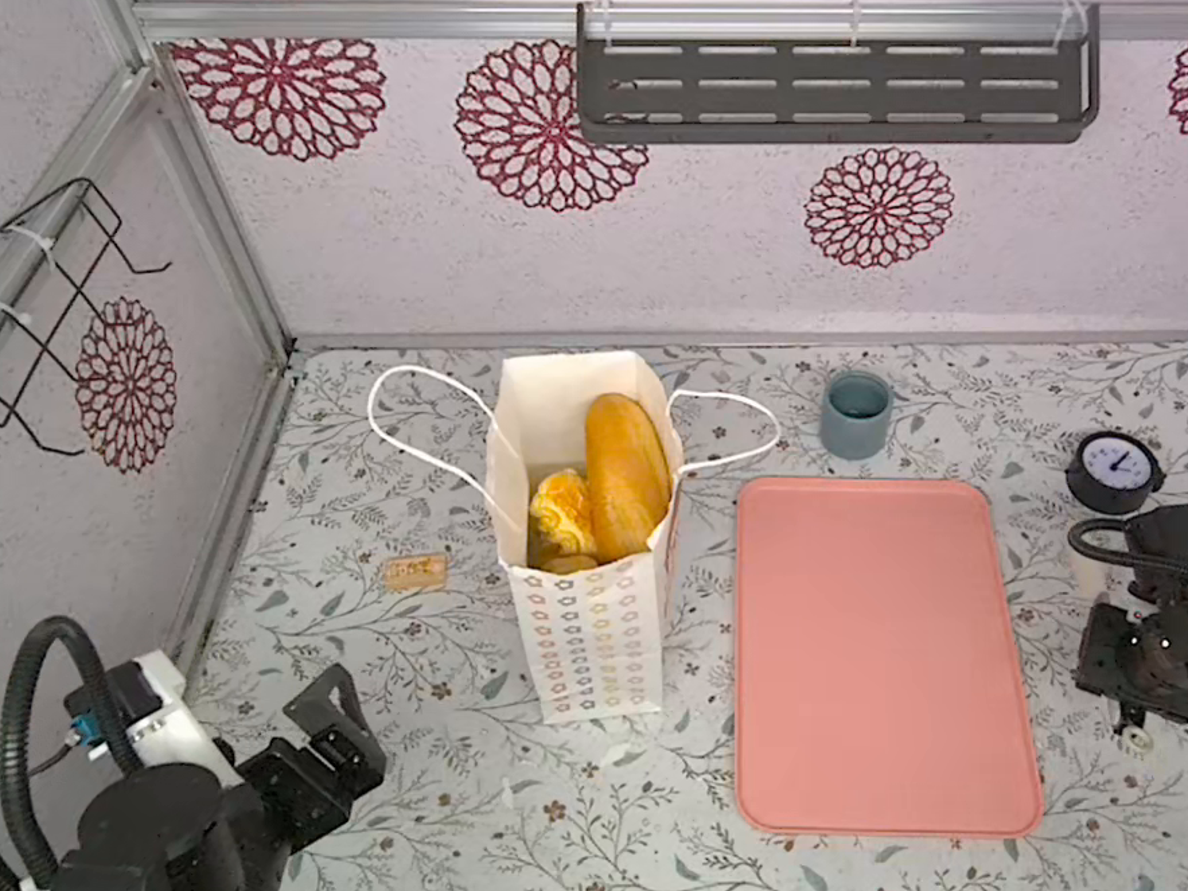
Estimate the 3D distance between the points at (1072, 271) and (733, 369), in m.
0.435
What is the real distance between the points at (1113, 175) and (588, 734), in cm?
82.0
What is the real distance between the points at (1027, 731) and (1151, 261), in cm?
61.8
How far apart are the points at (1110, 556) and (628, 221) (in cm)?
67.9
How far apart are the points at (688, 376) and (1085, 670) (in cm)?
59.5
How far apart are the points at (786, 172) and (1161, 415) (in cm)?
52.5
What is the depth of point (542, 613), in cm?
75.8
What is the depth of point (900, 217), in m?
1.162
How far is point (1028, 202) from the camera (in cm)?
114.4
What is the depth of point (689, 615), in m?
1.001
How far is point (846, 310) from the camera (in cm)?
126.9
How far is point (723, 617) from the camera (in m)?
0.996
